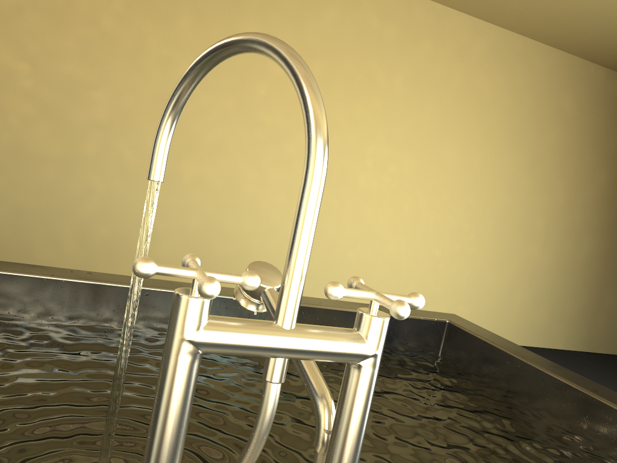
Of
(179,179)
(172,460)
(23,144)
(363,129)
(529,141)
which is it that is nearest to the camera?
(172,460)

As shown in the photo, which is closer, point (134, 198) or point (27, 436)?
point (27, 436)

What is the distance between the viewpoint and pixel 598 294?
17.2ft

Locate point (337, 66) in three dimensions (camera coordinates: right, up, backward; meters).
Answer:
(0.22, 1.16, -3.95)

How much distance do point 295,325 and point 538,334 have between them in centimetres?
518

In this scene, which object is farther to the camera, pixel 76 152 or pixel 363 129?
pixel 363 129

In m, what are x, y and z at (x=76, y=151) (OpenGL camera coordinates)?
(-1.47, 0.46, -3.40)

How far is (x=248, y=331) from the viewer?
1.40 ft

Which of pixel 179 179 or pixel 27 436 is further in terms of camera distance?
pixel 179 179

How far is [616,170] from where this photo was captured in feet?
16.8

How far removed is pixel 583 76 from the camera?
15.8 feet

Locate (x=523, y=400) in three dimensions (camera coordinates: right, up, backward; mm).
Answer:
(544, -447, -1348)

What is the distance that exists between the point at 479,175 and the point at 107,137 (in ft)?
9.75

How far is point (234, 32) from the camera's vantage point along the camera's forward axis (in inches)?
144

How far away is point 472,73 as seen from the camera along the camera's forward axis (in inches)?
172

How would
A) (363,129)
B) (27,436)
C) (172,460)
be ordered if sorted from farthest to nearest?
(363,129) → (27,436) → (172,460)

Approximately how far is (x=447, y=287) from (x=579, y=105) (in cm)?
206

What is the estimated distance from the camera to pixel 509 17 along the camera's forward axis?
13.7 feet

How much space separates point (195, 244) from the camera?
3756 mm

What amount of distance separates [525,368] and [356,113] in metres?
2.96

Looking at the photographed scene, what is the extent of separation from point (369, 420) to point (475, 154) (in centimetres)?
379

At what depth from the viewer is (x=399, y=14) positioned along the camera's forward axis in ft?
13.3

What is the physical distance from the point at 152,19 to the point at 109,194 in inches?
45.9
